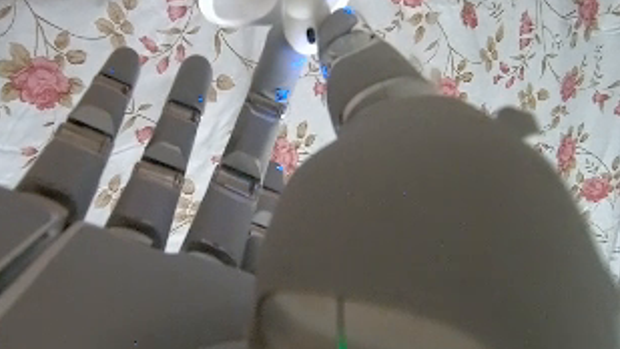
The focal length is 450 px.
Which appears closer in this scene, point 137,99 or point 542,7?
point 137,99

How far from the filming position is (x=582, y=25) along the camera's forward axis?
2.781ft

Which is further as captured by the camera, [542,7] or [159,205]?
[542,7]

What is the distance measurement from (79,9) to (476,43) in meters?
0.59

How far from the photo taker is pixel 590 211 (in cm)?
97.5

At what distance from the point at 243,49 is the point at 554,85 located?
581mm

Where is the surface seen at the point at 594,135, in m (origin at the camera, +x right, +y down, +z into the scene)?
(0.523, -0.071, 0.927)

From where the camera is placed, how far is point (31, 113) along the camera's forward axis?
0.47 meters

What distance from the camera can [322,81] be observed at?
0.64 m

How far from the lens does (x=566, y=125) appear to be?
2.920ft

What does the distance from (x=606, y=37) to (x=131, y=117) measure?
2.753 feet

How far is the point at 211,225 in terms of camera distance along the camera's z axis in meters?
0.13

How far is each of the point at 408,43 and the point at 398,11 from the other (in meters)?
0.05

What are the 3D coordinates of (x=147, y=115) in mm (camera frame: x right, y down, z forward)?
(-209, -70, 542)

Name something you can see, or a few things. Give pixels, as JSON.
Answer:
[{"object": "white AirPod", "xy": [299, 13]}]

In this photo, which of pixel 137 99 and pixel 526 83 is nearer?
pixel 137 99

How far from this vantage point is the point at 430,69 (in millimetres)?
719

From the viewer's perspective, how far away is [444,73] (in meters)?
0.73
